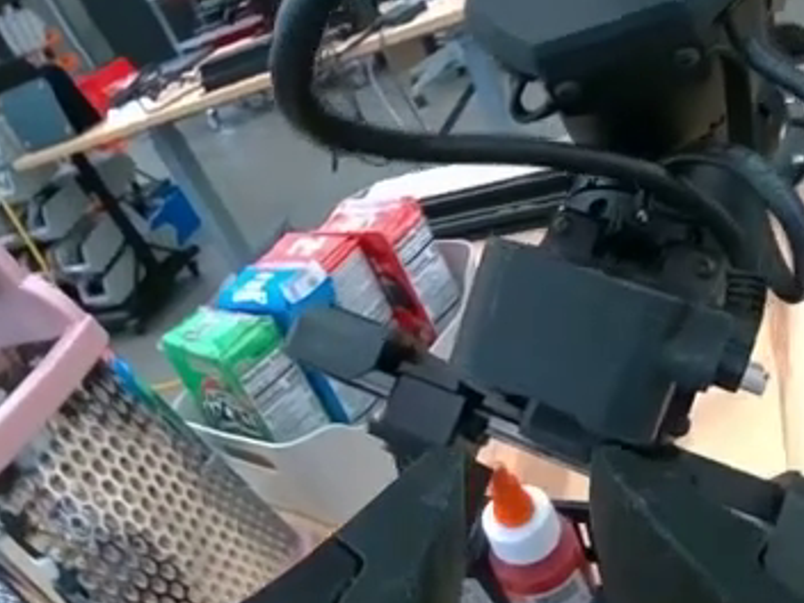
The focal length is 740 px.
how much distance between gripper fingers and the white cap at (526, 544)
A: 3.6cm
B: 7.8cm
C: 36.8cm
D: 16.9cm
D
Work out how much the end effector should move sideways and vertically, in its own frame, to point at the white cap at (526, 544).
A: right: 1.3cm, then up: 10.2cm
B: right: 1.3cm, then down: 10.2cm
B
